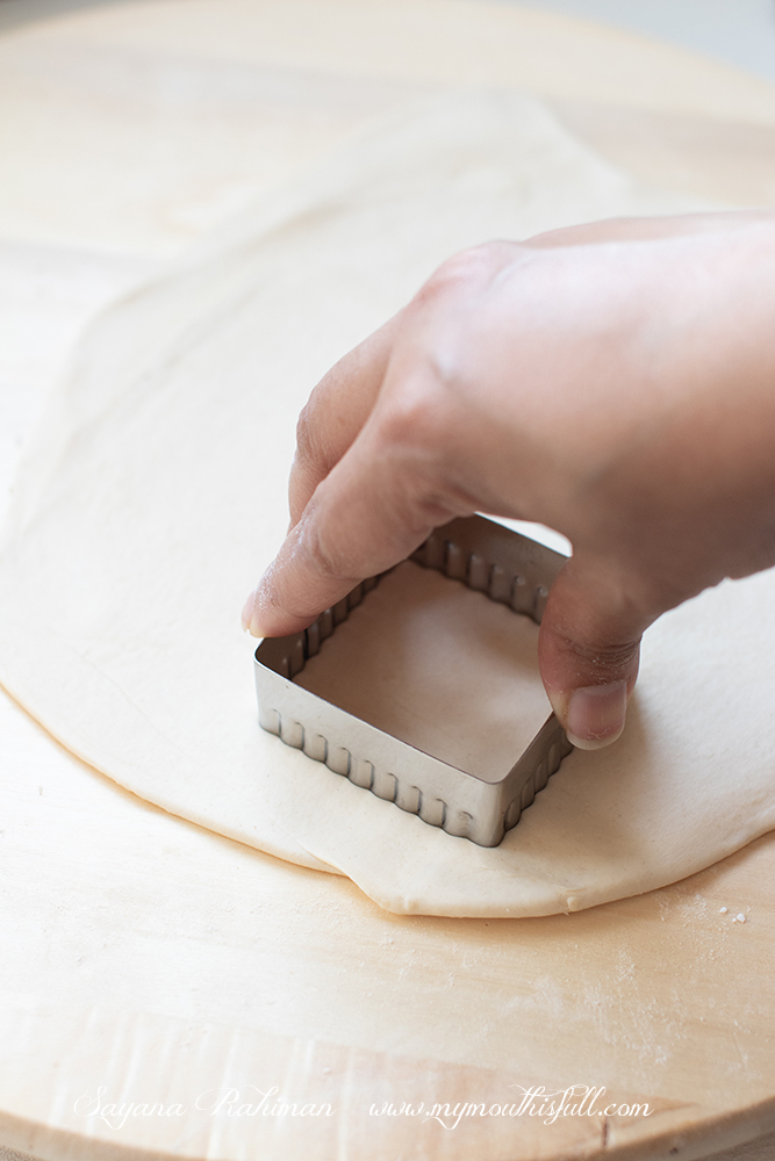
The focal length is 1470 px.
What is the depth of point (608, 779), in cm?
28.0
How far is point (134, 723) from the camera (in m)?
0.29
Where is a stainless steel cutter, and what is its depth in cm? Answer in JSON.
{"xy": [390, 755], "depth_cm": 26.4}
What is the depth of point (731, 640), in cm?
30.6
